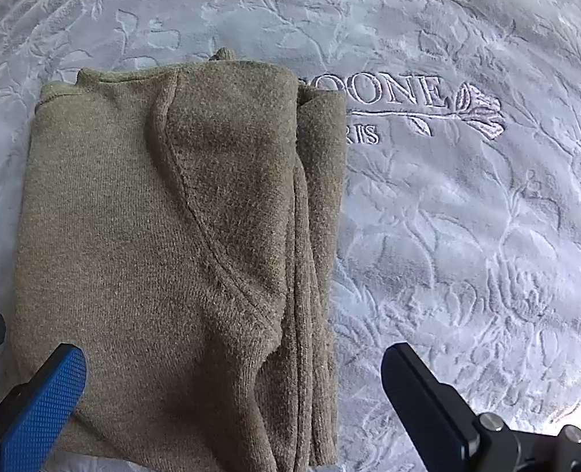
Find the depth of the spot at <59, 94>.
8.9 in.
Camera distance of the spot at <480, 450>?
2.4 in.
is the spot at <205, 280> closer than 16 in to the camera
Yes.
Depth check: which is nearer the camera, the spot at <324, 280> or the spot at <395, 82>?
The spot at <324, 280>.
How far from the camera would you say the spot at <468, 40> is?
9.2 in.
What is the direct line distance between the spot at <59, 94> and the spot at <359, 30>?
9.6 in.
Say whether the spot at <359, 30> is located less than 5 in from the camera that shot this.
No.
